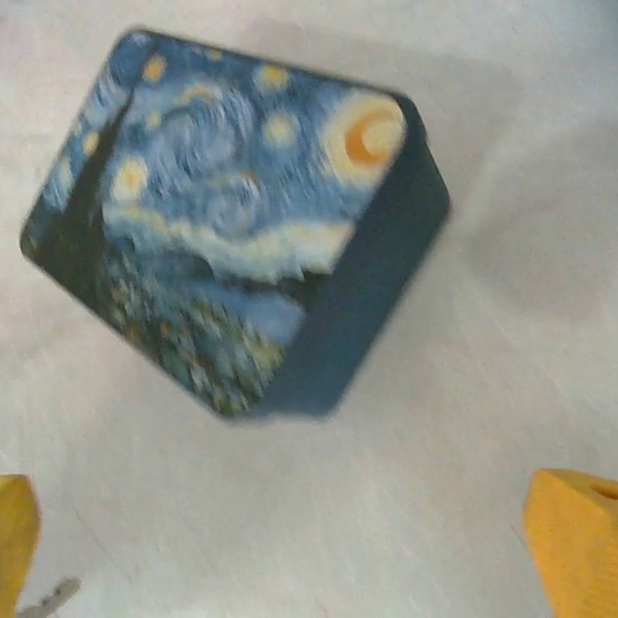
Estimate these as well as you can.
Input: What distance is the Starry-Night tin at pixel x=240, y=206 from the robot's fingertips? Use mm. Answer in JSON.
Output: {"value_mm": 125}
